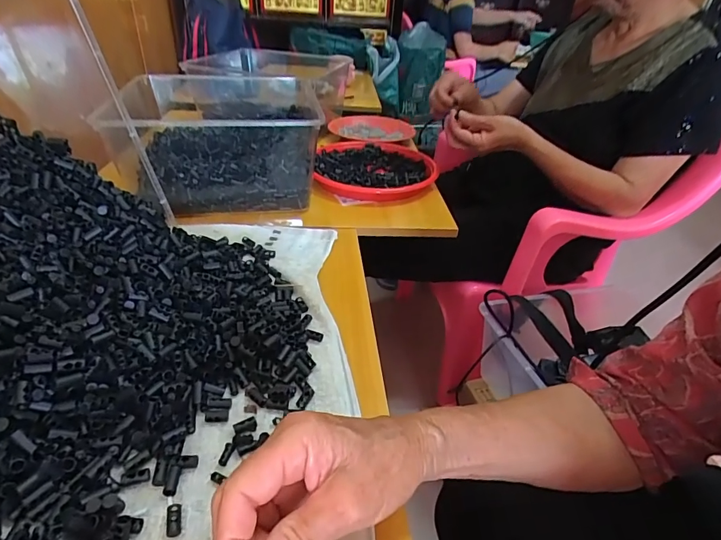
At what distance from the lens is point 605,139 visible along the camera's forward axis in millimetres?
731

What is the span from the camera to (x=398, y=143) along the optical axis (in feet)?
2.95

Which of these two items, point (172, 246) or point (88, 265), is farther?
point (172, 246)

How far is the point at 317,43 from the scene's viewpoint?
6.665 feet

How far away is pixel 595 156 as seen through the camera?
0.74m

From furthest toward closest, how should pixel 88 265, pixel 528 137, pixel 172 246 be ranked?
1. pixel 528 137
2. pixel 172 246
3. pixel 88 265

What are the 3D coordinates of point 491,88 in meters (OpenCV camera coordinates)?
(0.623, -0.868, 2.020)

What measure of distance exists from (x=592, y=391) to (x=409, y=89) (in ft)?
5.12

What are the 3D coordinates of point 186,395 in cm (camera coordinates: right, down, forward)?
(-14.4, 10.4, 35.0)

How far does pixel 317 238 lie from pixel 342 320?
0.508 ft

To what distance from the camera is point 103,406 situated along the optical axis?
328 mm

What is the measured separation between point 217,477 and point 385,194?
48.9 centimetres

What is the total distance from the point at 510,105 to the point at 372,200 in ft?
1.59

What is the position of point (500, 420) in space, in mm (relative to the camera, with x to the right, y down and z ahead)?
(99, 107, 300)

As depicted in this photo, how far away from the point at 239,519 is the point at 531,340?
0.67 meters

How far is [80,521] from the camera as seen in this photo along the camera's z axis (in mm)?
266

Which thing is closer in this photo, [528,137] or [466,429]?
[466,429]

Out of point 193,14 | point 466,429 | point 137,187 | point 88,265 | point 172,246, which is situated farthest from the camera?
point 193,14

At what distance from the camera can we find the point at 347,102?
1.22 m

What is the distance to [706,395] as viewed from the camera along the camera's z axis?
0.29 meters

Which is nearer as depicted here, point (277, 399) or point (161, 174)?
point (277, 399)

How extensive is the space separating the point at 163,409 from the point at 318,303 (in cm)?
18.5

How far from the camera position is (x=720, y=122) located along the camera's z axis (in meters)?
0.68
